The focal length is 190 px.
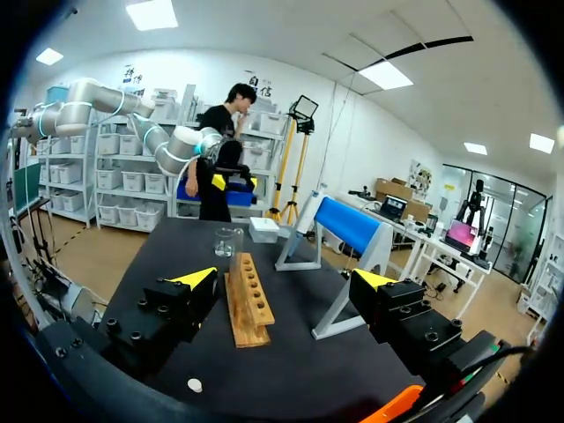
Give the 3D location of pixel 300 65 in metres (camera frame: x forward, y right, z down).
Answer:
(2.179, 0.211, -2.099)

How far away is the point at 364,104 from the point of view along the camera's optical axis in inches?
109.37

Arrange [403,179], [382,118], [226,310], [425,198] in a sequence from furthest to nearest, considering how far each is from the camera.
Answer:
[425,198] → [403,179] → [382,118] → [226,310]

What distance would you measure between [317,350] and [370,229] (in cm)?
27.0

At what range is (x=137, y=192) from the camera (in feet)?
5.37

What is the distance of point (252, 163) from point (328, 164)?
55.09 inches

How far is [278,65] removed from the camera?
2.15 m

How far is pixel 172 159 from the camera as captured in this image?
1.779ft

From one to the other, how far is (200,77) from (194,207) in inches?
70.12

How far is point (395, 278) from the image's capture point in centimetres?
201.0

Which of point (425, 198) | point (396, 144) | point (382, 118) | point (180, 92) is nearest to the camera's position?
point (180, 92)

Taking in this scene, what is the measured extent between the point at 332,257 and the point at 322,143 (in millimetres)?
1709

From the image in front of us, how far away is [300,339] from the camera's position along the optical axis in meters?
0.32

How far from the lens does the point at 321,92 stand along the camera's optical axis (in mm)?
2474

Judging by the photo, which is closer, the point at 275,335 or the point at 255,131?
the point at 275,335

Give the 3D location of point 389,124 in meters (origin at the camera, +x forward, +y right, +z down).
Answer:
(3.072, 2.104, -1.661)

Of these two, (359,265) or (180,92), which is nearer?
(359,265)

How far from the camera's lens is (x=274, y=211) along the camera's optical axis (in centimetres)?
207.0

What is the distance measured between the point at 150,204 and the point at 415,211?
413.8 cm

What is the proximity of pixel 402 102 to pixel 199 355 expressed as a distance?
12.162ft

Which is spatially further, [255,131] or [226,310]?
[255,131]

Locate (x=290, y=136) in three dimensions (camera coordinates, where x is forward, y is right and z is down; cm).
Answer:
(193.0, 4.9, -77.1)

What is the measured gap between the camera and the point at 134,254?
139.8 centimetres
